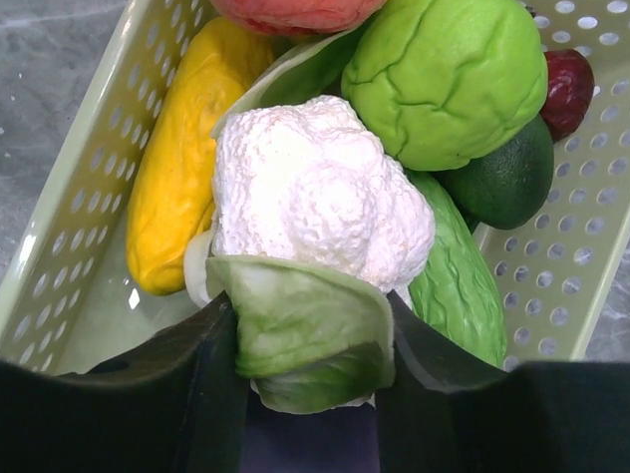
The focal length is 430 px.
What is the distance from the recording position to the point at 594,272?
183 millimetres

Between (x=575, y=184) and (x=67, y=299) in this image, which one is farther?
(x=575, y=184)

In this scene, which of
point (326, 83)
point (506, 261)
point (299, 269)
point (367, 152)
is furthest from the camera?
point (506, 261)

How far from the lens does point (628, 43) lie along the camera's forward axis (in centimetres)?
19.7

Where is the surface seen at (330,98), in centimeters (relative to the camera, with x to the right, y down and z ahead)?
(0.5, -4.7, 14.7)

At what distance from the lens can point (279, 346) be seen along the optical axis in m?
0.11

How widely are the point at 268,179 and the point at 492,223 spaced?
0.434ft

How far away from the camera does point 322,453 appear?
177mm

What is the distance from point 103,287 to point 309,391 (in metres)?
0.13

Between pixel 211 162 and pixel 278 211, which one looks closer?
pixel 278 211

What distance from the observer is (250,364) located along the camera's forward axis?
112mm

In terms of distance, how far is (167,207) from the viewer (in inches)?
6.67

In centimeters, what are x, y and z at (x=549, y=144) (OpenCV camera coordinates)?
(10.9, -4.3, 19.5)

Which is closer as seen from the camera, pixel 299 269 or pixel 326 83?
pixel 299 269

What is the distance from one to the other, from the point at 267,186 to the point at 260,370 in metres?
0.05

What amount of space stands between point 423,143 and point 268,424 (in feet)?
0.40

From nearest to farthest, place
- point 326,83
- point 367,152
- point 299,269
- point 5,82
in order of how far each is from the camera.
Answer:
1. point 299,269
2. point 367,152
3. point 326,83
4. point 5,82

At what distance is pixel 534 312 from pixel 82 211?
0.20m

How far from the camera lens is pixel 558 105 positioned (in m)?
0.21

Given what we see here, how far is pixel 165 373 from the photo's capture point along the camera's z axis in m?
0.07

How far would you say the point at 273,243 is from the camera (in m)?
0.12

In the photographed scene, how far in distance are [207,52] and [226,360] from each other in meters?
0.12

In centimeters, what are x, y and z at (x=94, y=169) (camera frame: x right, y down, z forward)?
(-7.2, -2.2, 14.3)
